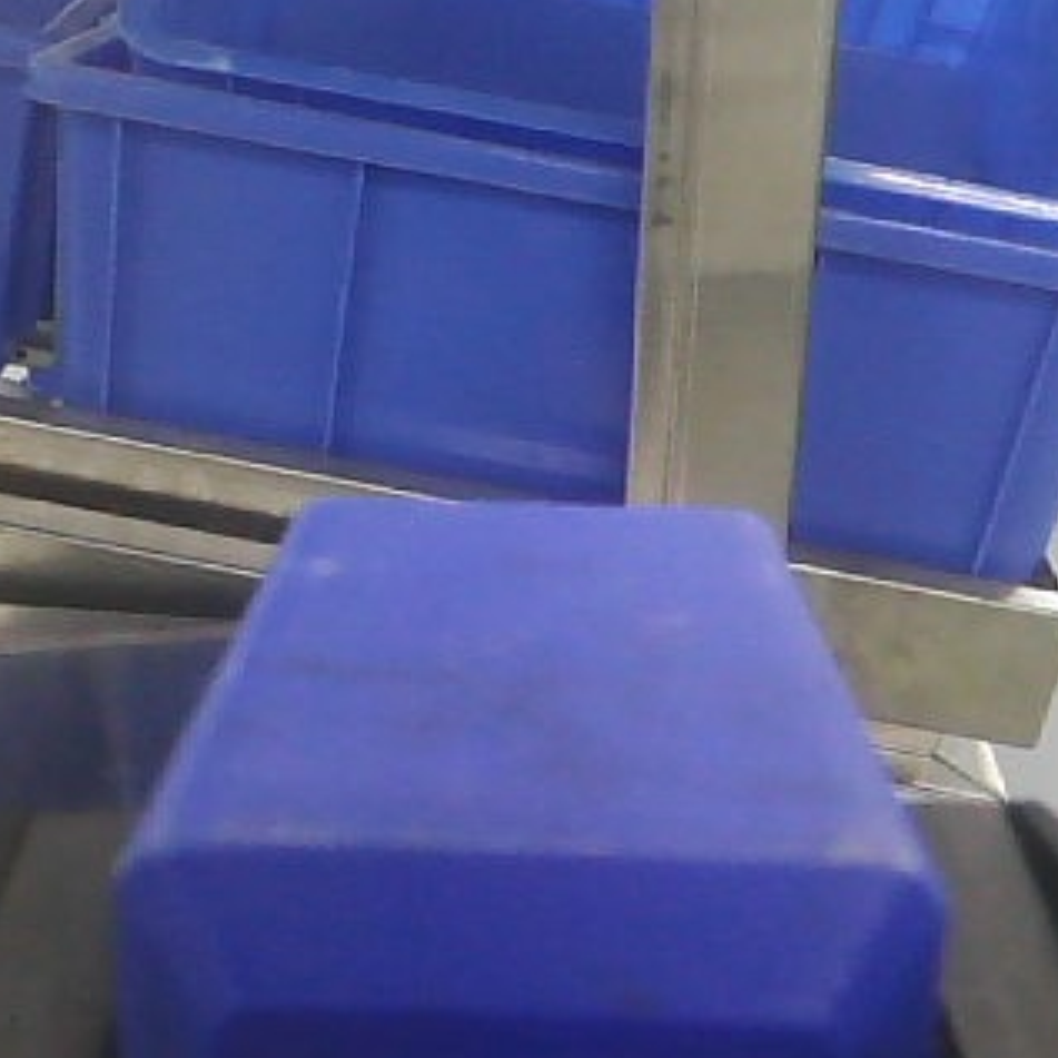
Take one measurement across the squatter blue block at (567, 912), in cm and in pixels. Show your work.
Real size ≈ 3.9 cm
Edges: (121, 912), (942, 912)
Size in pixels = 942 − 121 = 821 px
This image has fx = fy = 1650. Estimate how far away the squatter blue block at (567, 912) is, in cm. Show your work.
Depth = focal length × real size / size in pixels = 1650 × 3.9 / 821 = 7.8 cm
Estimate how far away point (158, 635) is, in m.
0.659
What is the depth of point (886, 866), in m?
0.077
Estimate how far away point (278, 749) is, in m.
0.085
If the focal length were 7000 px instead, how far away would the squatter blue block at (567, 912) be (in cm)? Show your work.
Depth = focal length × real size / size in pixels = 7000 × 3.9 / 821 = 33.3 cm
